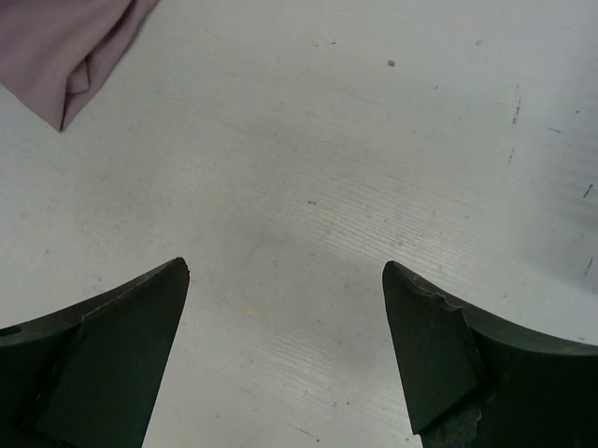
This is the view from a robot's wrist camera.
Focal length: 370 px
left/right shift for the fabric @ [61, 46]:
Left: 25 centimetres.
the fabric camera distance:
38 centimetres.
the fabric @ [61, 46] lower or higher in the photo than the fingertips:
Higher.
